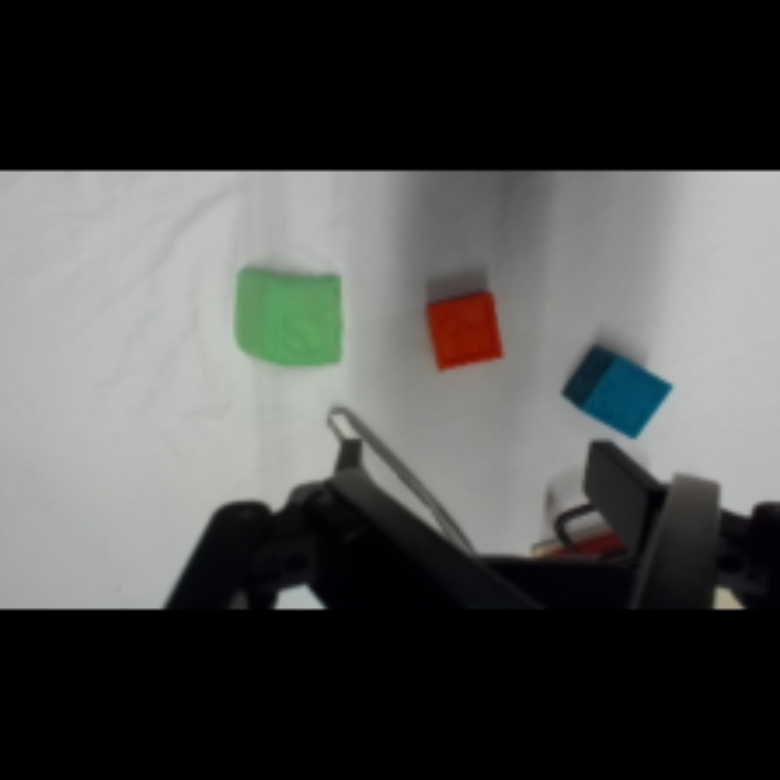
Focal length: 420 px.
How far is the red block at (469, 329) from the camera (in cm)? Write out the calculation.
Physical size ≈ 5.6 cm
Edge pixels: (432, 337), (497, 324)
Apparent size = √((497 − 432)² + (337 − 324)²) = 66 px
Distance from the camera = focal length × physical size / apparent size = 420 × 5.6 / 66 = 35.6 cm
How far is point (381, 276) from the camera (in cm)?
40.2
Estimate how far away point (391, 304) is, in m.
0.408
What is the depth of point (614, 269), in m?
0.390
